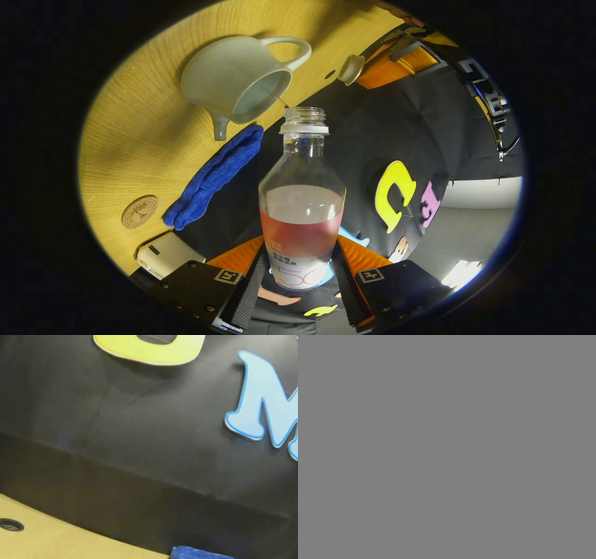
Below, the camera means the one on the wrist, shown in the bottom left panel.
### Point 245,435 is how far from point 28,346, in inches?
Approximately 27.6 in

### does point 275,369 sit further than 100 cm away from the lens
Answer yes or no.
No

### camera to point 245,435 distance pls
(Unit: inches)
Approximately 21.1 in

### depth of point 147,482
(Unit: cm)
Approximately 50.0 cm

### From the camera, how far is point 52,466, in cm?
Approximately 48.7 cm

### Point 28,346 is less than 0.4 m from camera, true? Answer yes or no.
No

